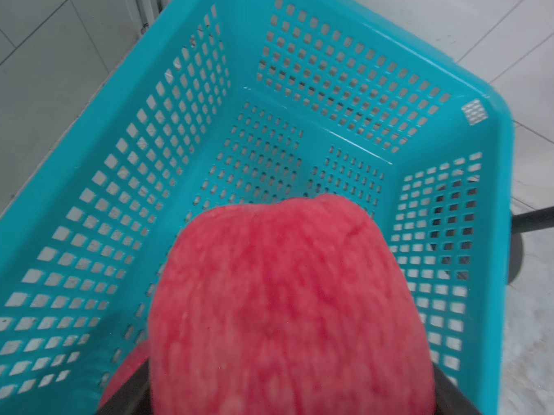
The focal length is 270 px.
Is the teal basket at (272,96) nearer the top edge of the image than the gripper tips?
Yes
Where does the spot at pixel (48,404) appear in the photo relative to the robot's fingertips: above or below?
Below
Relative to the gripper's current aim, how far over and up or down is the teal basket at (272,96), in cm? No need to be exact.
Left 2 centimeters, then up 4 centimeters
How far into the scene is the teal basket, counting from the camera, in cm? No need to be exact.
28 centimeters
